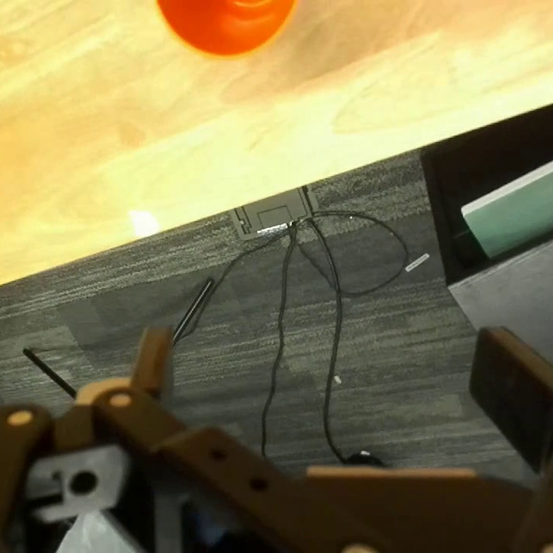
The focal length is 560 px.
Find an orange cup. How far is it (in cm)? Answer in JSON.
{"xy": [228, 24], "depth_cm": 32.5}
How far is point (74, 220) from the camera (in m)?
0.490
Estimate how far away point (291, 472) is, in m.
1.659
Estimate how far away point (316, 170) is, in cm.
42.0
